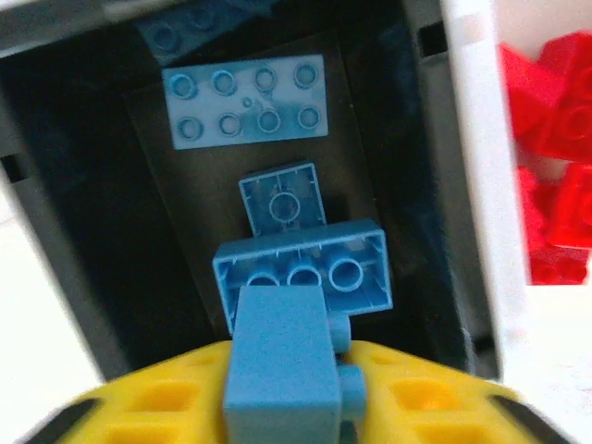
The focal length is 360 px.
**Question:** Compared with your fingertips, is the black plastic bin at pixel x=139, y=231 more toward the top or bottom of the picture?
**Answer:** Top

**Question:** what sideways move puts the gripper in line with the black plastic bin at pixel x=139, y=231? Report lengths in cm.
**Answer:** Left 6.1 cm

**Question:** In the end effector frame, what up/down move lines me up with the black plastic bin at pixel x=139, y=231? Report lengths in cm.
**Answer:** Up 0.6 cm

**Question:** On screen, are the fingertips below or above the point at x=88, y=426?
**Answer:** Above

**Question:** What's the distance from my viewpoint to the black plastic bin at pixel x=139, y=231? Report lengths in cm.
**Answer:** 14.5 cm

